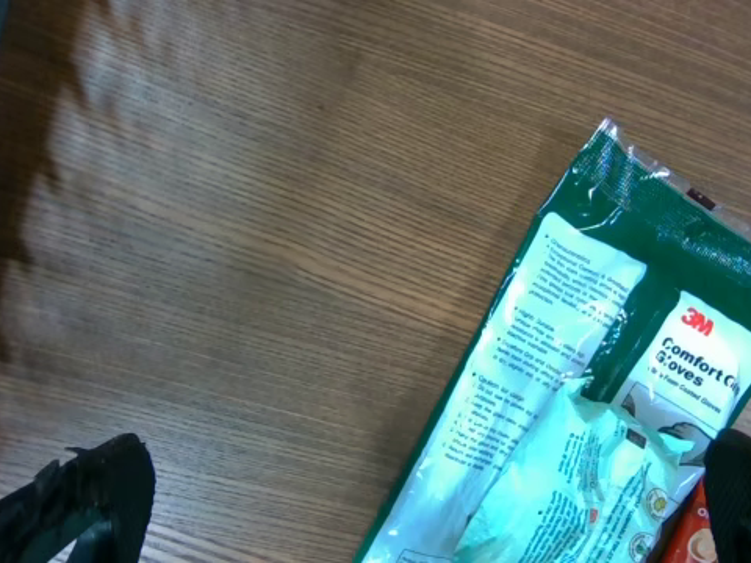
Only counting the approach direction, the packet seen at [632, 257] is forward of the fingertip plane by 0.14 metres.
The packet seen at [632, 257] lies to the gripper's right.
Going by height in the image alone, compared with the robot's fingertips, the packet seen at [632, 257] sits higher.
